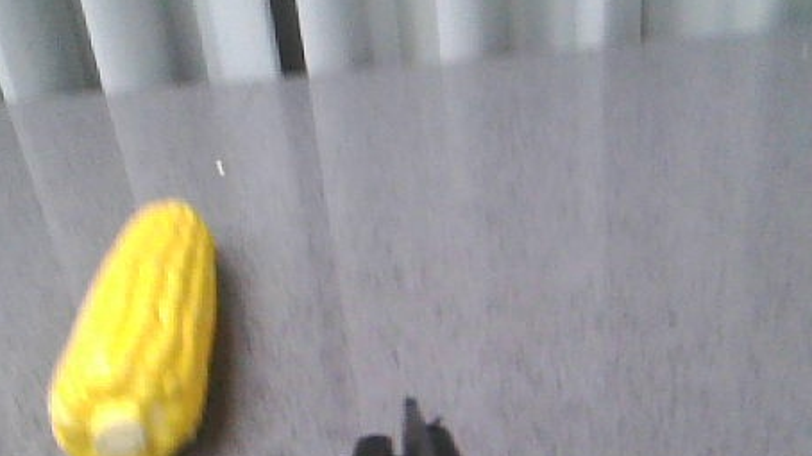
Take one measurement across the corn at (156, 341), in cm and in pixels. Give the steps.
Real size ≈ 5.0 cm
Opposite edges: (76, 320), (209, 356)
Apparent size = sqrt((209 - 76)^2 + (356 - 320)^2) = 138 px
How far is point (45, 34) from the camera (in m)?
0.751
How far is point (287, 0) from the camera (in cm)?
73.4
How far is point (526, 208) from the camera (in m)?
0.466
